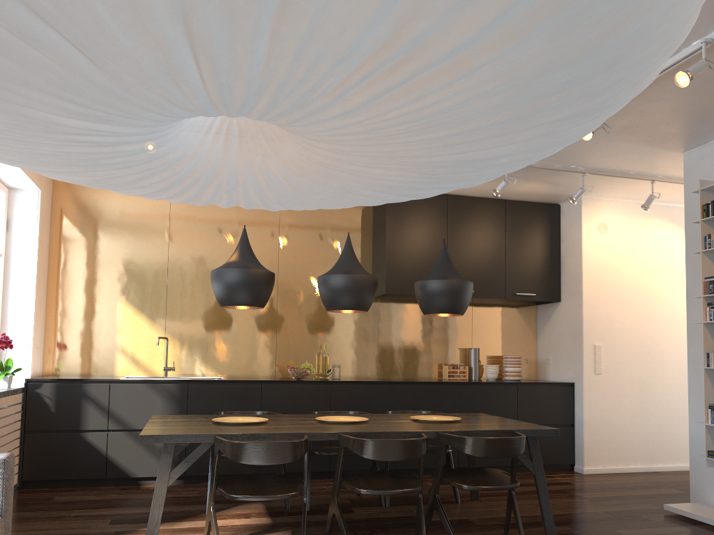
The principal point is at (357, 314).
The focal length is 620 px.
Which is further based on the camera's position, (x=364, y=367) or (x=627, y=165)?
(x=364, y=367)

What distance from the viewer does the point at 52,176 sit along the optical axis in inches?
51.1

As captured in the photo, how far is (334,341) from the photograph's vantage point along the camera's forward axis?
6.36 m

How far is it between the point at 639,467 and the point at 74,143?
6.42 metres

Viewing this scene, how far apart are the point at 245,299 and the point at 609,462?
426 centimetres

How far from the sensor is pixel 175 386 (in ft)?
17.3

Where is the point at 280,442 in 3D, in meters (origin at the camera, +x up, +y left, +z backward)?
(-0.65, 0.39, -3.13)

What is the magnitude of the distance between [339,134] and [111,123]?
35 cm

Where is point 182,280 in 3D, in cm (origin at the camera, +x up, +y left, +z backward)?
(33, 170, -602)

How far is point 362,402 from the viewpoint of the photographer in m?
5.68

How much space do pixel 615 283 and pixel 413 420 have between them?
3219 mm

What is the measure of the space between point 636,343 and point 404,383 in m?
2.50

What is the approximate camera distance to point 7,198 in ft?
17.0

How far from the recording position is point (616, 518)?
14.3 feet

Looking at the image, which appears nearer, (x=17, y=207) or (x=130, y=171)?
(x=130, y=171)

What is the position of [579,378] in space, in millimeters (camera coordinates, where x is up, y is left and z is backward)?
(-651, -2229, -6188)

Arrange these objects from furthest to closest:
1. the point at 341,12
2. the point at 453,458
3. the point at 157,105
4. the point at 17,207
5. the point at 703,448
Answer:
the point at 453,458, the point at 17,207, the point at 703,448, the point at 157,105, the point at 341,12

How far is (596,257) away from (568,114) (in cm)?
570

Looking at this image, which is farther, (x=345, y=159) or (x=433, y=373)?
(x=433, y=373)

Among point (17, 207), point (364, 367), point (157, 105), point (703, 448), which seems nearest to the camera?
point (157, 105)

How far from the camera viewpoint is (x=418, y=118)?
882 millimetres

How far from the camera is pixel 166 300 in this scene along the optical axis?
5.97m

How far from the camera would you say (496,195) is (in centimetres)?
531
